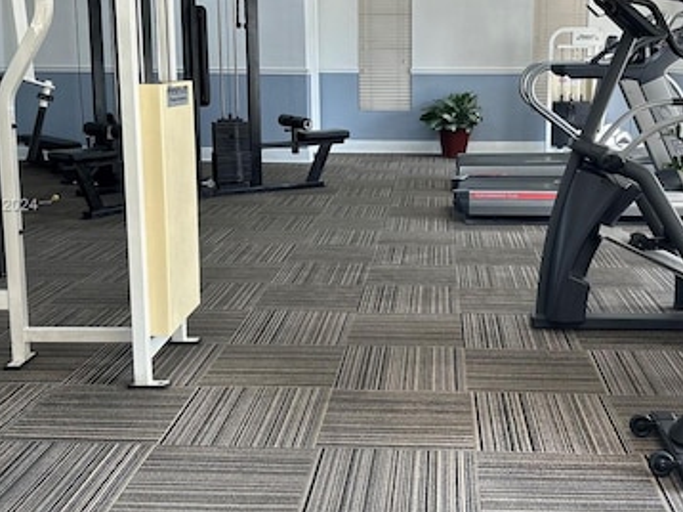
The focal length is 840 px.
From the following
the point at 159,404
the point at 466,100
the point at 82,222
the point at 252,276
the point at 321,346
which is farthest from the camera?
the point at 466,100

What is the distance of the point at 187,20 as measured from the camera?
21.4 feet

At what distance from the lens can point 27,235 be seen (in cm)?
562

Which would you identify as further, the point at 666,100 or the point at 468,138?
the point at 468,138

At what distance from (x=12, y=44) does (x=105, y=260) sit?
4834mm

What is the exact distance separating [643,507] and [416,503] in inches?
24.1

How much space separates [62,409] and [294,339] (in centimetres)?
101

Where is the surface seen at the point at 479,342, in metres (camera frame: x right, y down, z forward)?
(0.59, 0.36, 3.53)

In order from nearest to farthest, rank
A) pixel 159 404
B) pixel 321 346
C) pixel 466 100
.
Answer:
pixel 159 404 → pixel 321 346 → pixel 466 100

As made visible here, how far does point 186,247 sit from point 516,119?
712 cm

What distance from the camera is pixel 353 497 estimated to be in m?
2.36

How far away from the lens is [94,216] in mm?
6108

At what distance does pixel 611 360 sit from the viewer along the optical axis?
3.30 metres

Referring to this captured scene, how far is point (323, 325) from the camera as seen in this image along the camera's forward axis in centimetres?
381

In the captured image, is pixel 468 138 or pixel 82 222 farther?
pixel 468 138

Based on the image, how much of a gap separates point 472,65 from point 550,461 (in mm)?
7748

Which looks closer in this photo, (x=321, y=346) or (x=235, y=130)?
(x=321, y=346)

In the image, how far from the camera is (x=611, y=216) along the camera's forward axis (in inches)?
132

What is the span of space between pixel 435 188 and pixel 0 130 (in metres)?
4.80

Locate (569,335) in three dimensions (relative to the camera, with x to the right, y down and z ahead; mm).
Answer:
(986, 342, 3593)

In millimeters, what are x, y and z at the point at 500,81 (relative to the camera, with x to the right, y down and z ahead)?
(1880, -2060, 9703)

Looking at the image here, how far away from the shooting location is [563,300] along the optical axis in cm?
348

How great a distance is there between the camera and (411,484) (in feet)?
7.93
